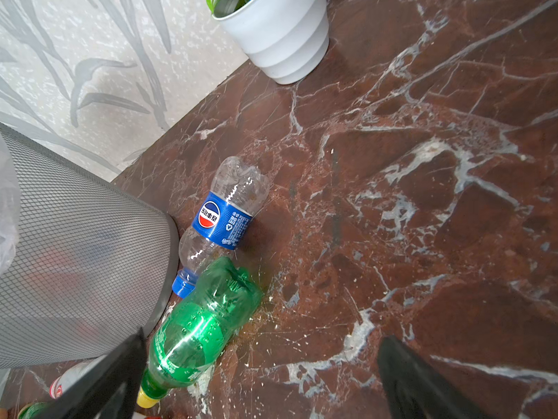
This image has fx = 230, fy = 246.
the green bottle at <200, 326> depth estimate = 20.2cm
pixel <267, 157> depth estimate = 31.1cm
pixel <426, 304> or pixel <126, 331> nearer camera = Pixel <426, 304>
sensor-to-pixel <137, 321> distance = 28.6cm
